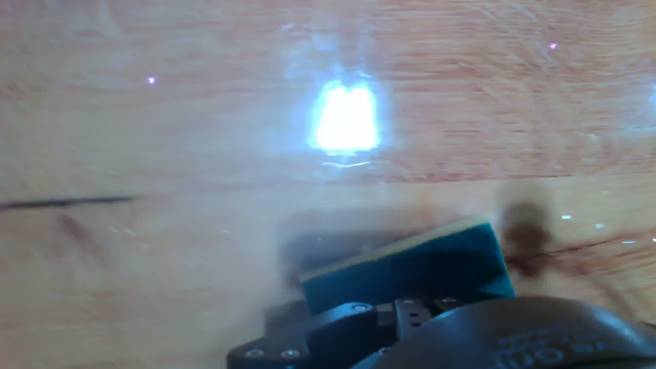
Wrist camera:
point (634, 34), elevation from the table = 0.0 cm
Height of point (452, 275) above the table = 3.8 cm
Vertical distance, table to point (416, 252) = 3.7 cm
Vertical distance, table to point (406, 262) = 3.8 cm
